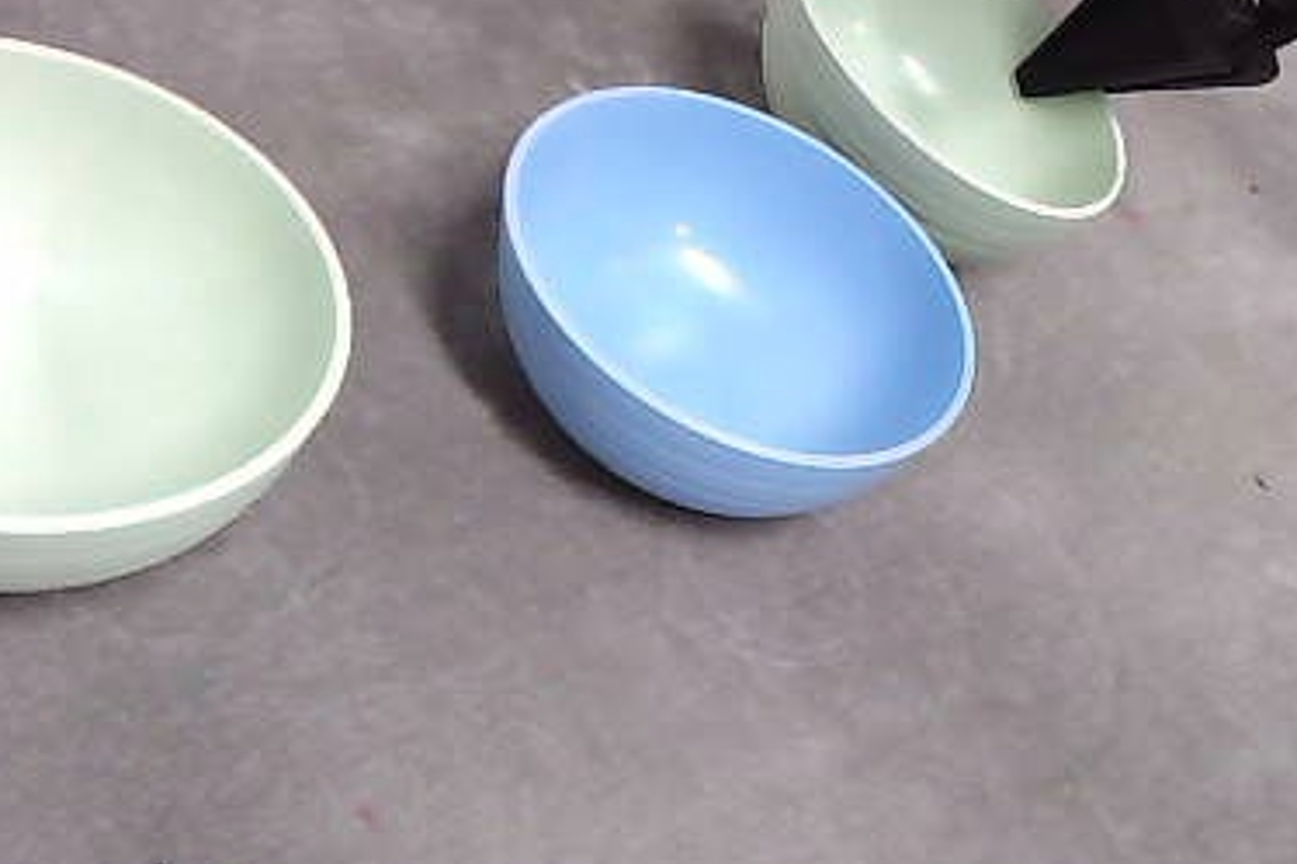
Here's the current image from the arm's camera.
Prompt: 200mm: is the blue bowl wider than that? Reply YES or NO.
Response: NO

